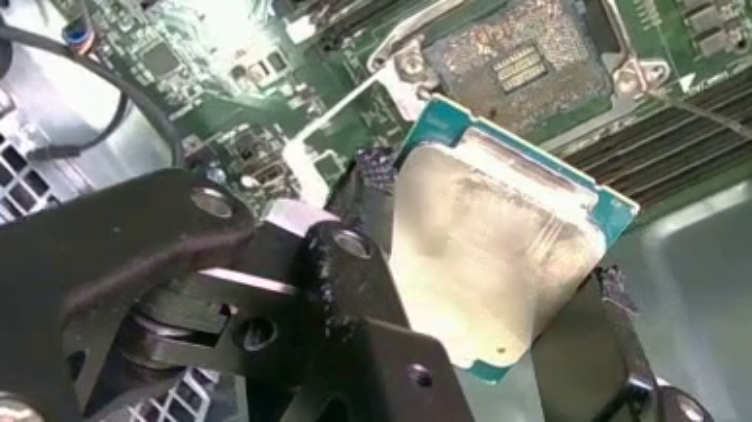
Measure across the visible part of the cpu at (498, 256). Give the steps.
Physical size ~ 4.0 cm
Endpoints: (393, 197), (568, 296)
Apparent size = sqrt((568 - 393)**2 + (296 - 197)**2) = 201 px
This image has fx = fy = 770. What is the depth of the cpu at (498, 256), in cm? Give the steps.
Distance from the camera = focal length * physical size / apparent size = 770 * 4.0 / 201 = 15.3 cm
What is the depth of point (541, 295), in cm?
15.2
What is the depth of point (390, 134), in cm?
31.9
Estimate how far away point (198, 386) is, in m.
0.38
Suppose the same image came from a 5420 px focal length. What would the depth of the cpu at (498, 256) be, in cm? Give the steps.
Distance from the camera = focal length * physical size / apparent size = 5420 * 4.0 / 201 = 107.9 cm
